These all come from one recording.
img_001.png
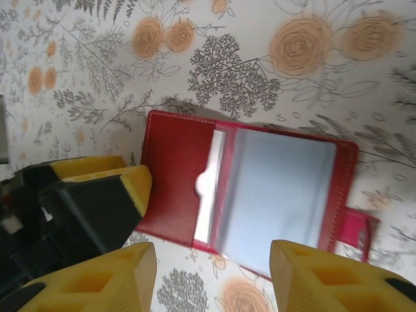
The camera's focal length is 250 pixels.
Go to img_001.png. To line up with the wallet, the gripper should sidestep right.
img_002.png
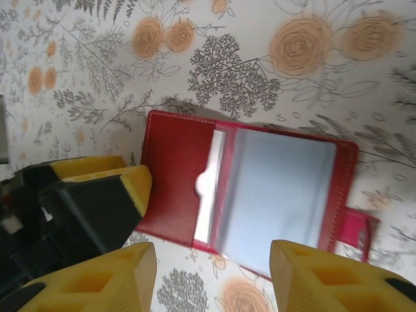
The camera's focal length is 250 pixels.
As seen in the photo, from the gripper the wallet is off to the right.
